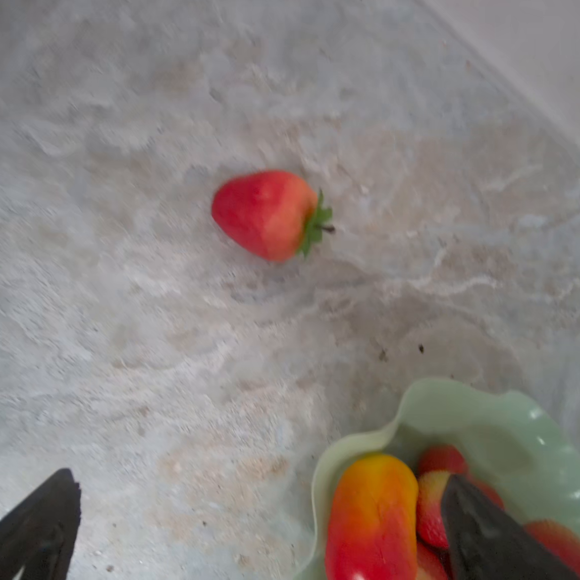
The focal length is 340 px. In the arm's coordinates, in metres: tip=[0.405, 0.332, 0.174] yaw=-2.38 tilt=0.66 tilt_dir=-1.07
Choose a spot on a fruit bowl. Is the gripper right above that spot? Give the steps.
Fruit bowl: pixel (518, 452)
Spot straight below the gripper: (225, 406)
Error right in the image ≈ 0.204 m
Error up in the image ≈ -0.031 m
Image right, in the arm's axes = (cos(yaw), sin(yaw)) = (cos(-2.38), sin(-2.38)) = (-0.724, -0.690)
Image up, in the arm's axes = (-sin(yaw), cos(yaw)) = (0.690, -0.724)
Move = error right · image right + error up · image up = 0.204 · (-0.724, -0.690) + (-0.031) · (0.690, -0.724) = (-0.169, -0.118) m
Goal = tip + move = (0.405, 0.332) + (-0.169, -0.118) = (0.236, 0.214) m
Distance to move = √((-0.169)² + (-0.118)²) = 0.206 m
Lined up (within 0.02 m)? 0.206 ≥ 0.02, so no
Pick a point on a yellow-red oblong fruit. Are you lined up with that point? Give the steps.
Yellow-red oblong fruit: pixel (370, 547)
Spot straight below the gripper: (225, 406)
Error right in the image ≈ 0.068 m
Error up in the image ≈ -0.056 m
Image right, in the arm's axes = (cos(yaw), sin(yaw)) = (cos(-2.38), sin(-2.38)) = (-0.724, -0.690)
Image up, in the arm's axes = (-sin(yaw), cos(yaw)) = (0.690, -0.724)
Move = error right · image right + error up · image up = 0.068 · (-0.724, -0.690) + (-0.056) · (0.690, -0.724) = (-0.088, -0.006) m
Goal = tip + move = (0.405, 0.332) + (-0.088, -0.006) = (0.317, 0.326) m
Distance to move = √((-0.088)² + (-0.006)²) = 0.088 m
Lined up (within 0.02 m)? 0.088 ≥ 0.02, so no
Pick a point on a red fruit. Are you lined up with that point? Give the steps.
Red fruit: pixel (269, 212)
Spot straight below the gripper: (225, 406)
Error right in the image ≈ 0.023 m
Error up in the image ≈ 0.117 m
Image right, in the arm's axes = (cos(yaw), sin(yaw)) = (cos(-2.38), sin(-2.38)) = (-0.724, -0.690)
Image up, in the arm's axes = (-sin(yaw), cos(yaw)) = (0.690, -0.724)
Move = error right · image right + error up · image up = 0.023 · (-0.724, -0.690) + 0.117 · (0.690, -0.724) = (0.064, -0.101) m
Goal = tip + move = (0.405, 0.332) + (0.064, -0.101) = (0.469, 0.231) m
Distance to move = √(0.064² + (-0.101)²) = 0.120 m
Lined up (within 0.02 m)? 0.120 ≥ 0.02, so no
